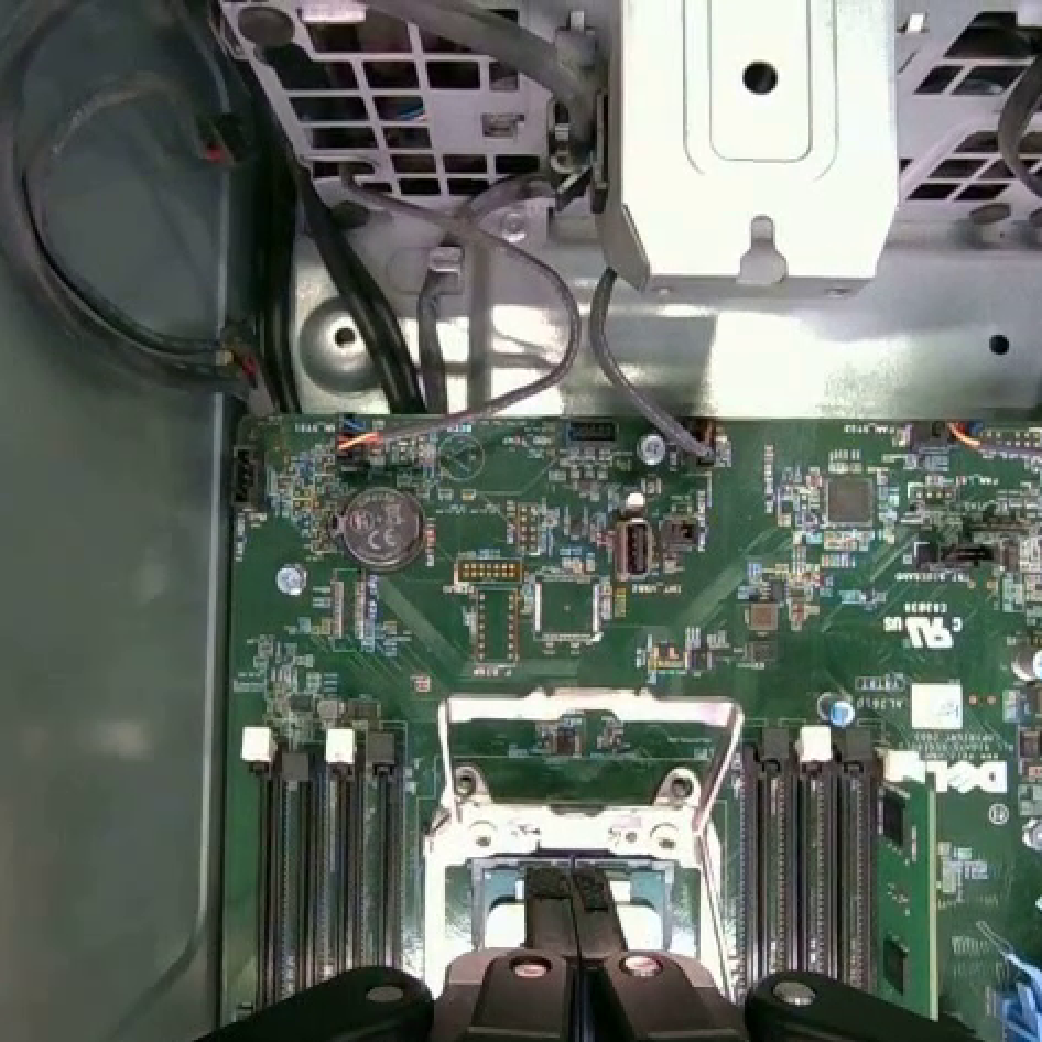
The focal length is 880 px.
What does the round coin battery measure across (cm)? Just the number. 2.3
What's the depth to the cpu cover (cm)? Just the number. 21.9
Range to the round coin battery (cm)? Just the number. 22.5
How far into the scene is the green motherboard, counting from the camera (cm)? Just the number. 22.9
